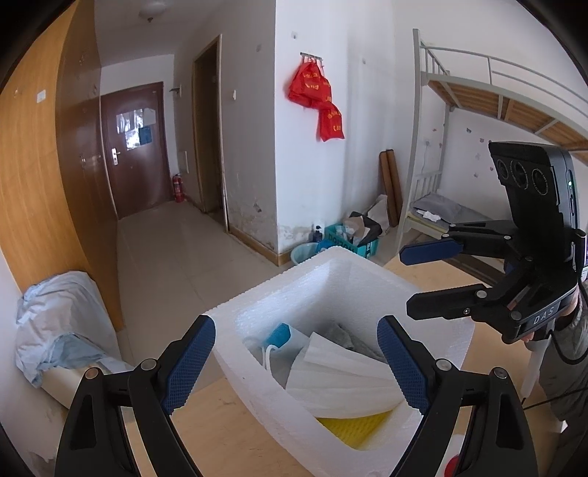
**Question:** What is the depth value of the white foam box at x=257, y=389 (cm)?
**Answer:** ~12.2 cm

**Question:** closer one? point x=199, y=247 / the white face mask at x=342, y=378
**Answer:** the white face mask at x=342, y=378

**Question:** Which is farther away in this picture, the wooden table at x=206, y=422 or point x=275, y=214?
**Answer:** point x=275, y=214

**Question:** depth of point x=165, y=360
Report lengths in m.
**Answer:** ~0.072 m

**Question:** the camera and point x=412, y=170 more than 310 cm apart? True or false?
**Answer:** false

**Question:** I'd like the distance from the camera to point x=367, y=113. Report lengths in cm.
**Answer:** ~171.5 cm

